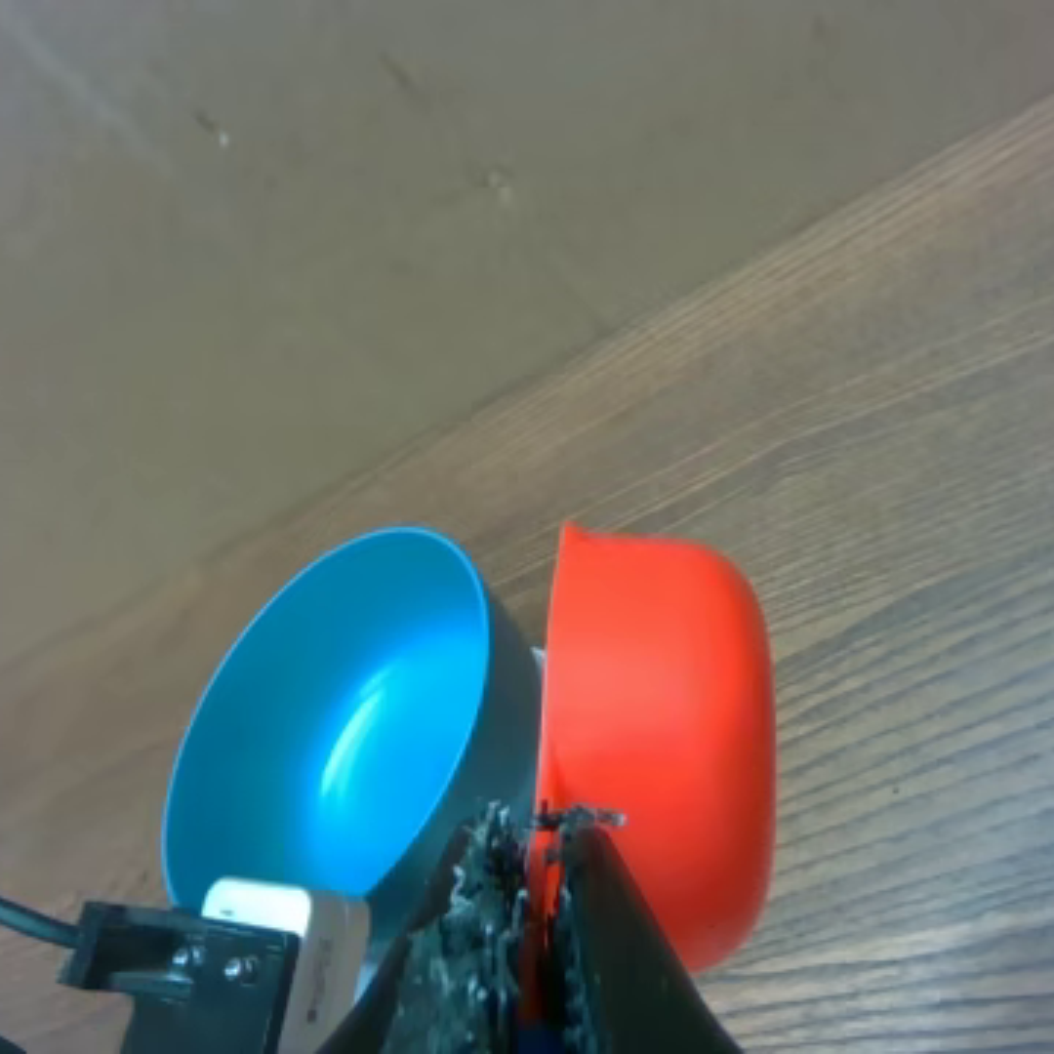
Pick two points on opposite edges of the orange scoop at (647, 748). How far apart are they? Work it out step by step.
Actual size: about 2.7 cm
Edges: (540, 743), (774, 755)
Size in pixels = sqrt((774 - 540)^2 + (755 - 743)^2) = 234 px
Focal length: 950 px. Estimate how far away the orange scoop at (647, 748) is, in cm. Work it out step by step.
Depth = focal length * actual size / size in pixels = 950 * 2.7 / 234 = 11.0 cm
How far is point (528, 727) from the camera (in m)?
0.336
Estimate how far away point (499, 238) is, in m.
0.526
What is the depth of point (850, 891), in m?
0.311
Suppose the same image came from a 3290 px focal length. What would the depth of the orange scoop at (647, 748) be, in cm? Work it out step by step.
Depth = focal length * actual size / size in pixels = 3290 * 2.7 / 234 = 38.0 cm
